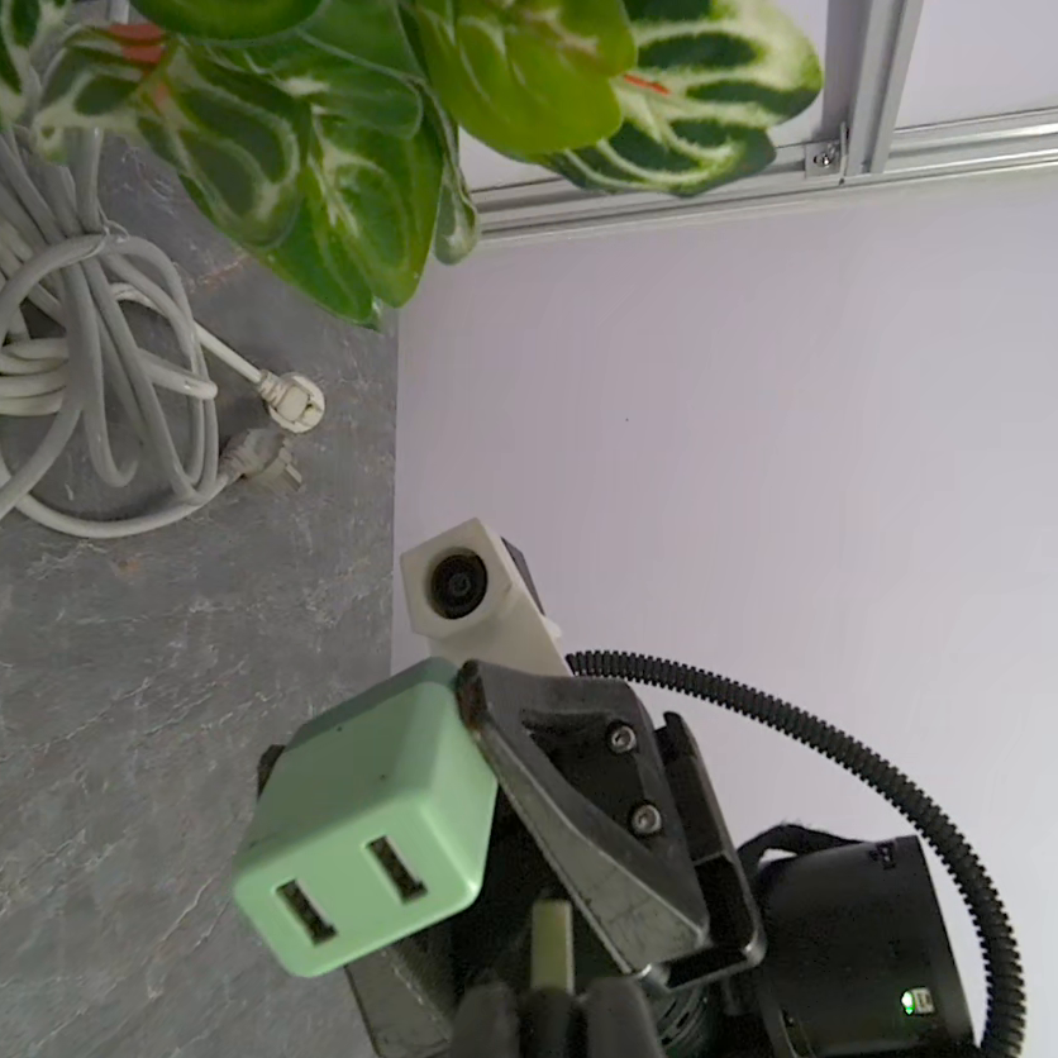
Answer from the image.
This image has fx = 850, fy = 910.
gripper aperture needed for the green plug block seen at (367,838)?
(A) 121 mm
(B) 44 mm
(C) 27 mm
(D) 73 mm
B

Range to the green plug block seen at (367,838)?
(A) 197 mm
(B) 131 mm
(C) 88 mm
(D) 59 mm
B

